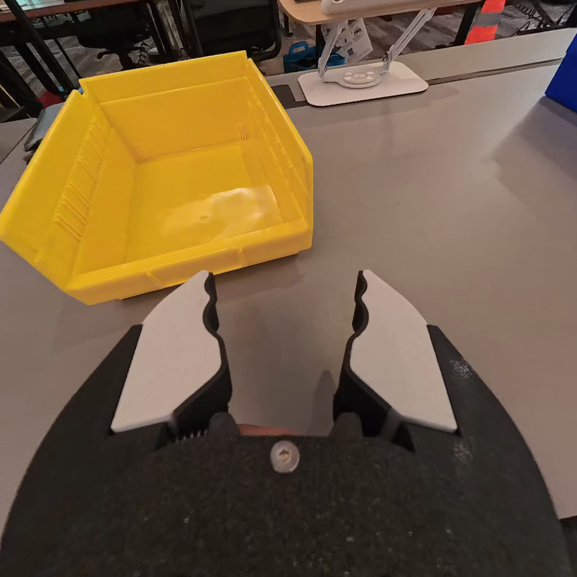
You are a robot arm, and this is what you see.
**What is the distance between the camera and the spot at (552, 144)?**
326 millimeters

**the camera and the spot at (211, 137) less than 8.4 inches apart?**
Nope

